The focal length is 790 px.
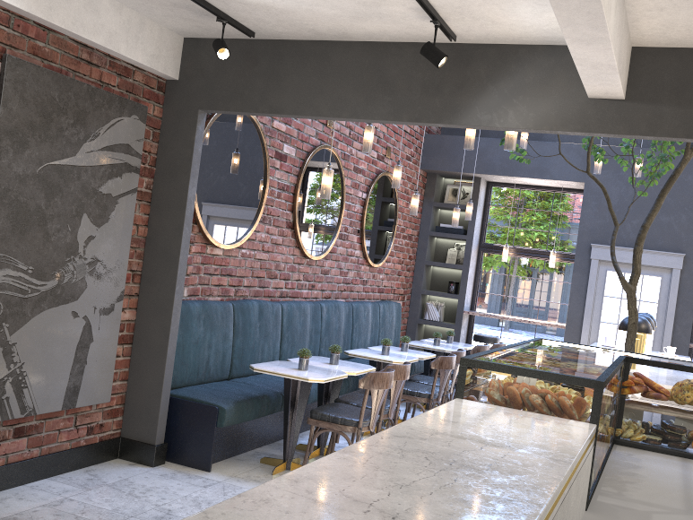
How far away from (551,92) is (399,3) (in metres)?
1.06

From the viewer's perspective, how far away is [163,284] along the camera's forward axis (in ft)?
18.3

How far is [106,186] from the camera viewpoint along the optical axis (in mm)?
5136

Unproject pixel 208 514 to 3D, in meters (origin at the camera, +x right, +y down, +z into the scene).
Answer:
(-0.23, 0.42, 1.32)

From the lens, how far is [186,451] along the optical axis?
5.64m

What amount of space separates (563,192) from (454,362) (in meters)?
4.73

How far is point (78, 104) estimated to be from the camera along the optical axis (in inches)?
190

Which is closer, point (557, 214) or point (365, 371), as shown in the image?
point (365, 371)

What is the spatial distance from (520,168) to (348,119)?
594 centimetres

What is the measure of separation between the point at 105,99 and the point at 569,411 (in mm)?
3579

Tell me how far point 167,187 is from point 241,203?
1.21m

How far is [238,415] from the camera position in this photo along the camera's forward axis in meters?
5.72

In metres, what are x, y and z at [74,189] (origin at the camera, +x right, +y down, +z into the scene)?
(-1.66, -0.43, 4.88)

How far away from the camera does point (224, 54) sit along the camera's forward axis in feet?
16.1

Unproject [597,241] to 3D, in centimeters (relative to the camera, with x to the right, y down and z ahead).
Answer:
(323, -24, 1019)

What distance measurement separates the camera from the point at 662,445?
392 centimetres

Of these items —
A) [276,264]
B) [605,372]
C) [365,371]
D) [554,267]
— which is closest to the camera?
[605,372]

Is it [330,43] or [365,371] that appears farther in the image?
[365,371]

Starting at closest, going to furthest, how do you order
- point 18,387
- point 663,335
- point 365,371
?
point 18,387 < point 365,371 < point 663,335

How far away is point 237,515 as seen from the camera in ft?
4.38

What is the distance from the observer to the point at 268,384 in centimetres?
661

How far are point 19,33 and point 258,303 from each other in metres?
3.20
